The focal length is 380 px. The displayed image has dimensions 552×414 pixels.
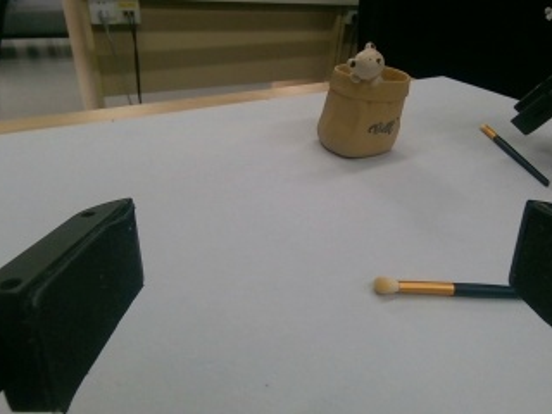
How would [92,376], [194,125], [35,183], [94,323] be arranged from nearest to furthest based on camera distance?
1. [94,323]
2. [92,376]
3. [35,183]
4. [194,125]

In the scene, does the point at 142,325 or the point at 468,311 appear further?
the point at 468,311

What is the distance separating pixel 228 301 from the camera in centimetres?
21.2

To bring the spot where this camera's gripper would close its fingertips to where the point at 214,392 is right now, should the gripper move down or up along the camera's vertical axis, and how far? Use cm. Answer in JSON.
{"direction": "down", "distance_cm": 7.6}

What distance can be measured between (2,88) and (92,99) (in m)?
1.398

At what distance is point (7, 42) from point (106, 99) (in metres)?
2.924

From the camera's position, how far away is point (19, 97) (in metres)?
2.410

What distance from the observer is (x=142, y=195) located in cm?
29.4

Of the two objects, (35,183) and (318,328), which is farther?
(35,183)

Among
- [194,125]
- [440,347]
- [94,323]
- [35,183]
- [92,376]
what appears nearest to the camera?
[94,323]

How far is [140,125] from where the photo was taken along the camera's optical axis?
1.341 ft

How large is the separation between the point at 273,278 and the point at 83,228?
0.161m

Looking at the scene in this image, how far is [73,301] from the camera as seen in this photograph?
6.7cm

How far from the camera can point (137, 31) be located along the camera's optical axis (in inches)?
57.79

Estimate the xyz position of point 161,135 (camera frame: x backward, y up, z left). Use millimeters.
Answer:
(-390, 74, 118)

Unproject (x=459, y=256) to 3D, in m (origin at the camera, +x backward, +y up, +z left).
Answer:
(-0.258, -0.034, -0.129)

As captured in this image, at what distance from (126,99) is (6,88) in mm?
1560

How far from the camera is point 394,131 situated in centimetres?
37.7

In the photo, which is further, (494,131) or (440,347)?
(494,131)

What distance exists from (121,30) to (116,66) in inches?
5.40

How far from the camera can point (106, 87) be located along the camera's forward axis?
4.951 ft

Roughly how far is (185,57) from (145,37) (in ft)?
0.593

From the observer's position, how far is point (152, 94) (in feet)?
5.322

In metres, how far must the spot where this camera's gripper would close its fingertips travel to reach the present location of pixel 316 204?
0.190

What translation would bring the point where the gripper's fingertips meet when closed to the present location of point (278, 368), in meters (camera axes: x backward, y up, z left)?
(-0.066, -0.070, 0.011)

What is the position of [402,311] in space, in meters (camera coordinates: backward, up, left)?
(-0.213, -0.060, -0.073)

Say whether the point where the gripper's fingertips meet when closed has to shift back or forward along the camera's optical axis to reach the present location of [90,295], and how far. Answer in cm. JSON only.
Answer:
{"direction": "back", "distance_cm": 4.1}
